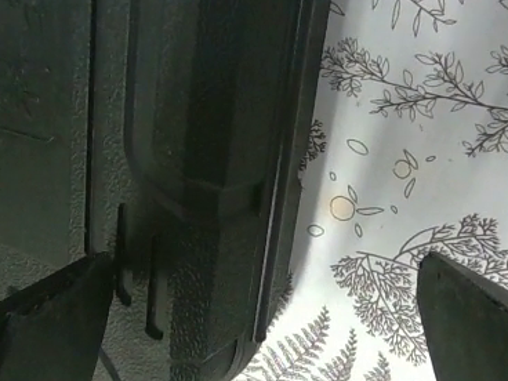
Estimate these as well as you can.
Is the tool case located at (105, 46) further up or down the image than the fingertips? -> up
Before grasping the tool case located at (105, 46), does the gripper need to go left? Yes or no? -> yes
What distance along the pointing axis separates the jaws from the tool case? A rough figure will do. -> 3 cm
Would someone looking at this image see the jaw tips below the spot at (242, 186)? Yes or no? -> yes
